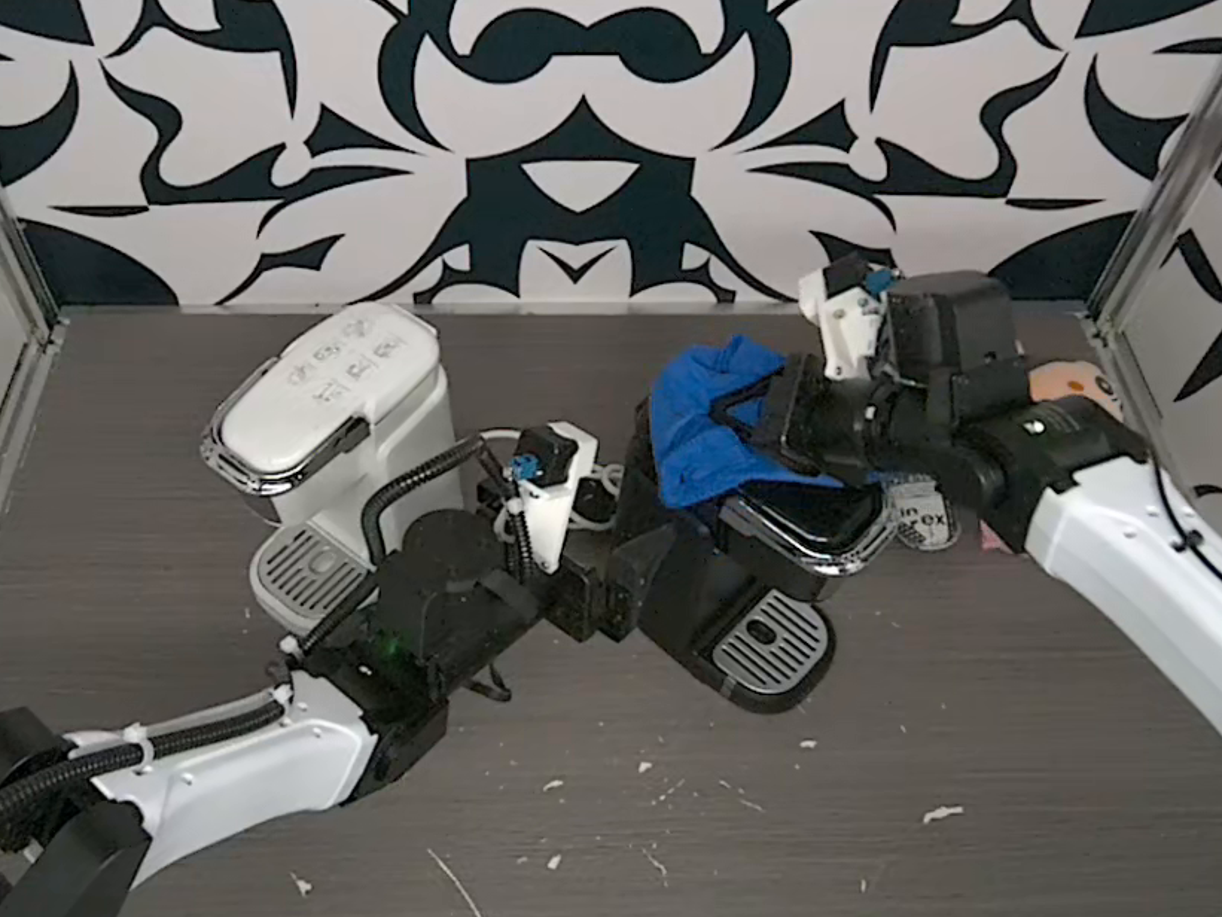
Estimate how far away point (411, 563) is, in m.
0.635
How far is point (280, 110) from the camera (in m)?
1.073
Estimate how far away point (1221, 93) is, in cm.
103.6
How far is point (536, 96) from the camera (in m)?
1.063
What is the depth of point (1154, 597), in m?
0.523
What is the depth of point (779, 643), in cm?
95.1
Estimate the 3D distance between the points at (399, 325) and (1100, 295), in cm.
81.6
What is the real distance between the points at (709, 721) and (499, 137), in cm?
58.1
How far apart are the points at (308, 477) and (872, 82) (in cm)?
64.7
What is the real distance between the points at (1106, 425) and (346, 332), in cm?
53.8
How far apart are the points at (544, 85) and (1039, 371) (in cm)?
54.1
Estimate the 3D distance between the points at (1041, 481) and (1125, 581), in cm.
6.1
